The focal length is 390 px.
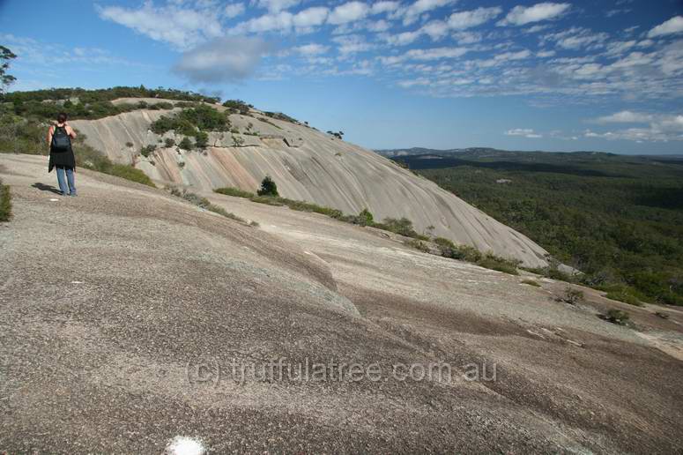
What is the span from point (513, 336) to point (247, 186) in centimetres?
2946

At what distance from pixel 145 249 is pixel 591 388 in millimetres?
8268

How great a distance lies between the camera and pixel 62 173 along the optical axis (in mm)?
9570

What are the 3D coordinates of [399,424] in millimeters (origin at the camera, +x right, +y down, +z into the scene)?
(624, 2113, 4184)

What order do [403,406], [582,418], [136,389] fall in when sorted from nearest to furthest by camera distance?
[136,389] → [403,406] → [582,418]

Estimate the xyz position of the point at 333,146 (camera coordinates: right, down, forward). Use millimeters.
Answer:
(-1030, -10467, 50625)

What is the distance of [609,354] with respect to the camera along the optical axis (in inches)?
342

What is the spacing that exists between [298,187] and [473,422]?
3511 centimetres

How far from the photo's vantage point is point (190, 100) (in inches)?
1928

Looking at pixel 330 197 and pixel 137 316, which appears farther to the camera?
pixel 330 197

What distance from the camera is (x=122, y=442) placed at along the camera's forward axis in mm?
3211

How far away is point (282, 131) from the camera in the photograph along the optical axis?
4734 cm

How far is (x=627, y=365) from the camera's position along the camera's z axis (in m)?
8.18

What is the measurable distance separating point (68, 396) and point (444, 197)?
4736 centimetres

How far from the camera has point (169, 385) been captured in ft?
13.0

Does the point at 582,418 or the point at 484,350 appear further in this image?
the point at 484,350

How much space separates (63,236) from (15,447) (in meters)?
5.18

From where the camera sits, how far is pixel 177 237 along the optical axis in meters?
8.43

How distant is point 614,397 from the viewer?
6.46m

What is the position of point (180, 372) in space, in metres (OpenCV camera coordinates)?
(-1.75, 1.57, 4.23)

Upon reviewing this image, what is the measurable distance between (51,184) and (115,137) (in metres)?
23.7

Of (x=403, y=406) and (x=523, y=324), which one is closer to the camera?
(x=403, y=406)

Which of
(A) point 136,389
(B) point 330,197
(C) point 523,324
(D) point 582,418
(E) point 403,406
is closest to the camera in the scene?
(A) point 136,389
